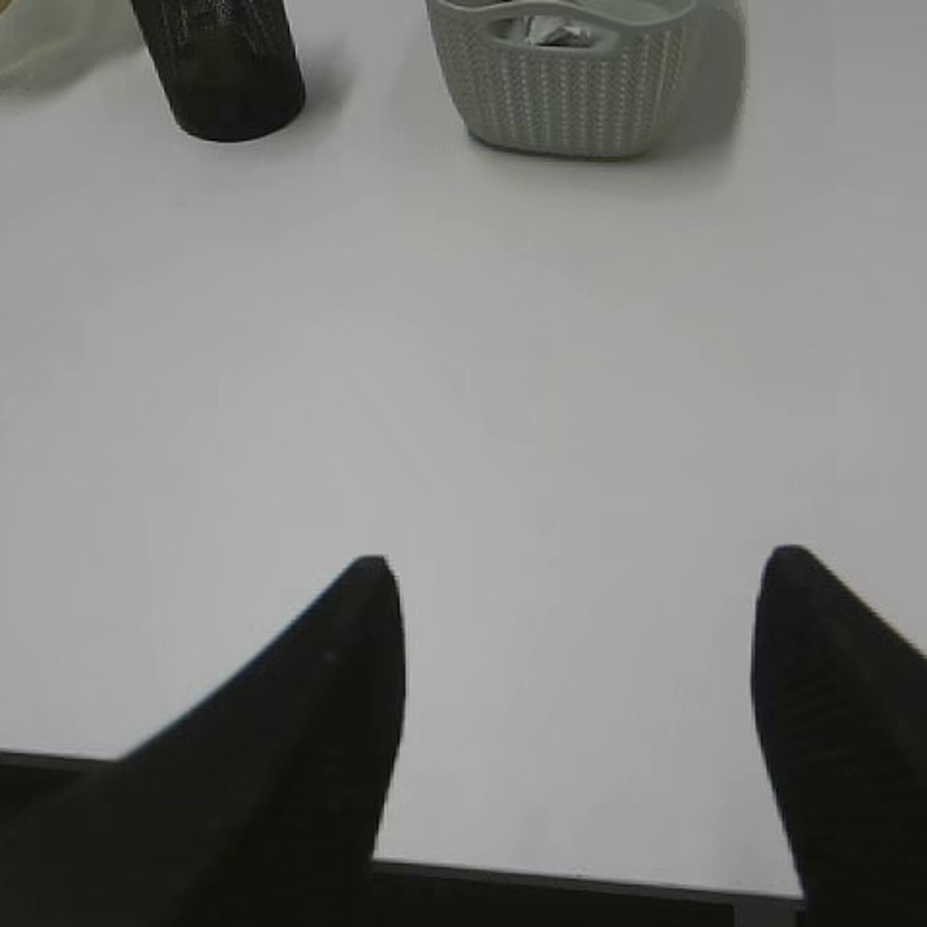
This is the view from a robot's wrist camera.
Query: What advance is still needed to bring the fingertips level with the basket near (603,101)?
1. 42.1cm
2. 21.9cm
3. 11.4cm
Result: 1
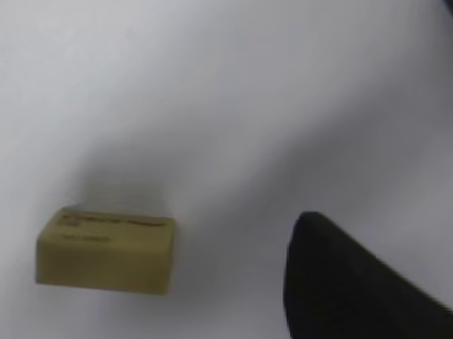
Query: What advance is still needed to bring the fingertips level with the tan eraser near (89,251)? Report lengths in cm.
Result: 1.8cm.
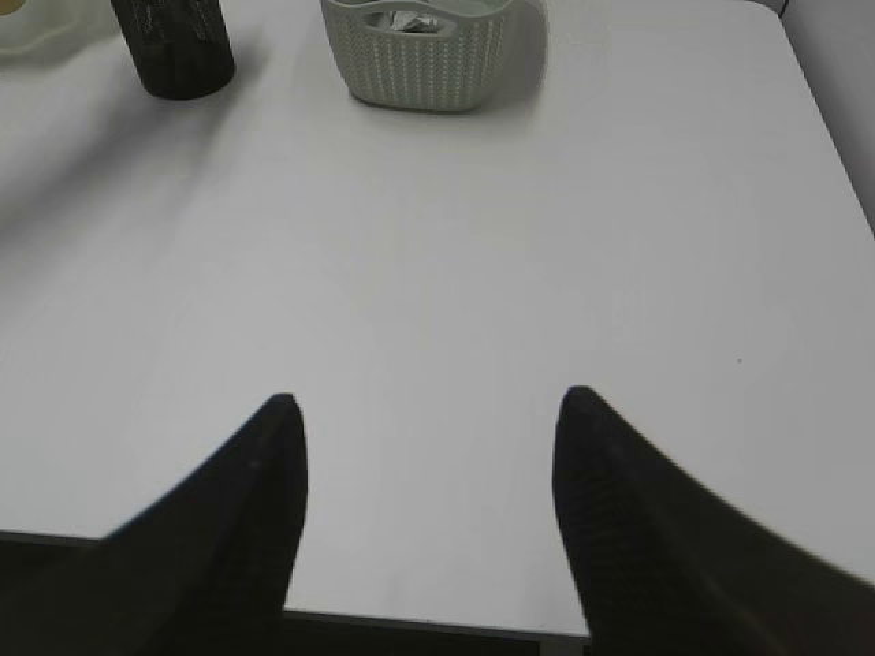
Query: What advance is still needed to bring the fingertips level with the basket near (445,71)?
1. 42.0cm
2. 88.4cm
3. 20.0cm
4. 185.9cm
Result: 1
